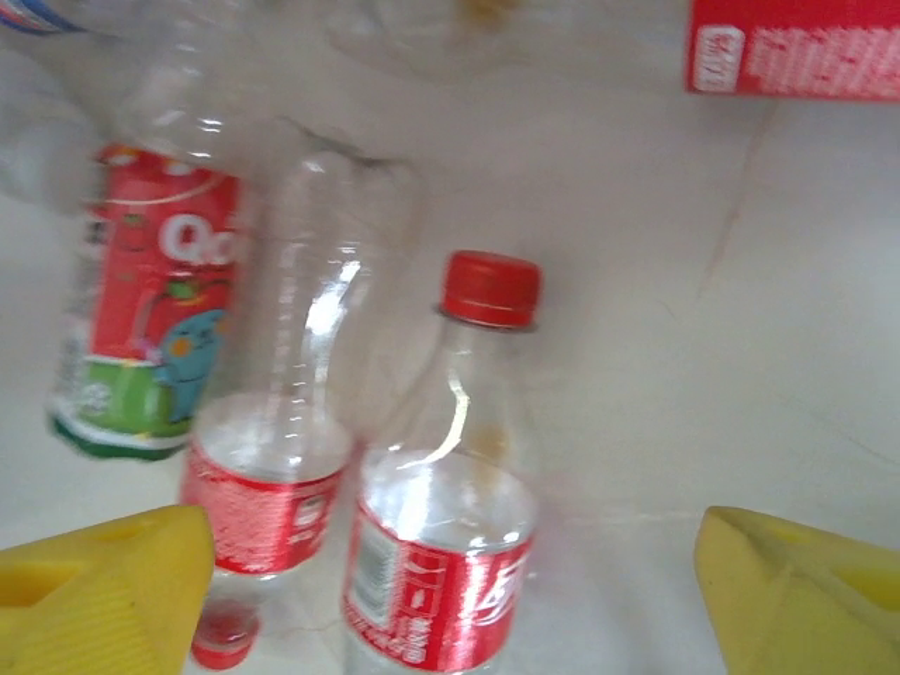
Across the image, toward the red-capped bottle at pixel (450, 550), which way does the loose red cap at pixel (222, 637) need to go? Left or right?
right
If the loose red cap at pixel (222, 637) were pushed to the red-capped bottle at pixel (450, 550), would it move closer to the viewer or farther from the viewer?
closer
